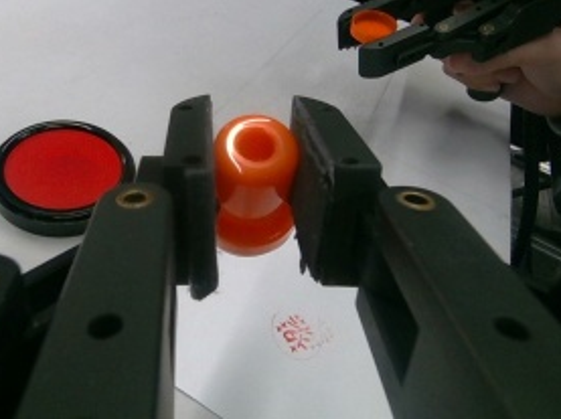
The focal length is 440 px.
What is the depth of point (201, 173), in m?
0.079
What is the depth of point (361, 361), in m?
0.192
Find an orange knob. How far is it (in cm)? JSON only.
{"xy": [254, 140], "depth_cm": 10.2}
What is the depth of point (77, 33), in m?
0.323
